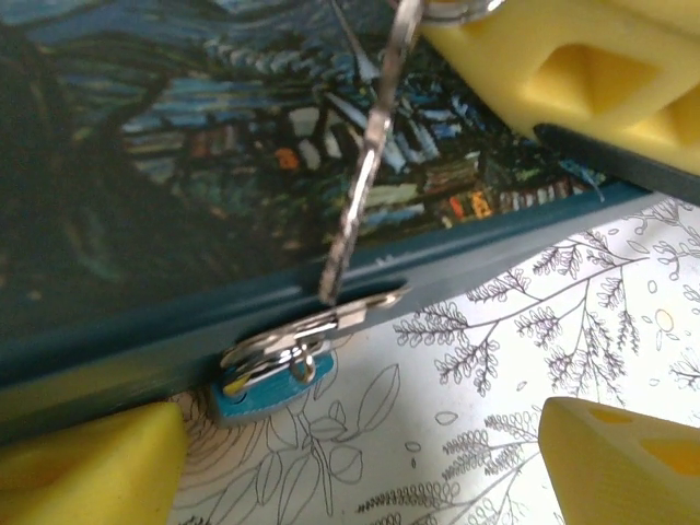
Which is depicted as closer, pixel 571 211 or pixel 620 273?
pixel 571 211

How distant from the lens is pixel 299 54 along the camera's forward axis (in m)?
0.051

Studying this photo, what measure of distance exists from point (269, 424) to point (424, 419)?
0.043m

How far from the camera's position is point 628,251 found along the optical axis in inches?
6.78

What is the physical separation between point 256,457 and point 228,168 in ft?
0.262

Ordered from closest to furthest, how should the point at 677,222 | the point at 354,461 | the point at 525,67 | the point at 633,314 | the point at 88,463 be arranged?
the point at 525,67 < the point at 88,463 < the point at 354,461 < the point at 633,314 < the point at 677,222

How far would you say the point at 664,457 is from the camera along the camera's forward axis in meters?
0.070

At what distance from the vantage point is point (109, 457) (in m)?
0.068

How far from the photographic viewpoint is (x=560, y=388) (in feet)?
0.447

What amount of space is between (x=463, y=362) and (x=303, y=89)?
0.101 m

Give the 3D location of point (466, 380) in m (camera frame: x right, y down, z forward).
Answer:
(0.033, 0.035, 0.126)

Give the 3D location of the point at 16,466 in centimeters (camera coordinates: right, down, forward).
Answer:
(-5.4, 3.2, 6.8)

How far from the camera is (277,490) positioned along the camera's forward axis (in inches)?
3.91

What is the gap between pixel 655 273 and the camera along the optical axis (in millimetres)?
173

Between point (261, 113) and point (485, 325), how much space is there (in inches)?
4.30

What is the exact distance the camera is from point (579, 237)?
0.542ft

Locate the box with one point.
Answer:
(164, 164)

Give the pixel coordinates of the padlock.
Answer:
(312, 328)

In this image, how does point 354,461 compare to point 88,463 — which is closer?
point 88,463
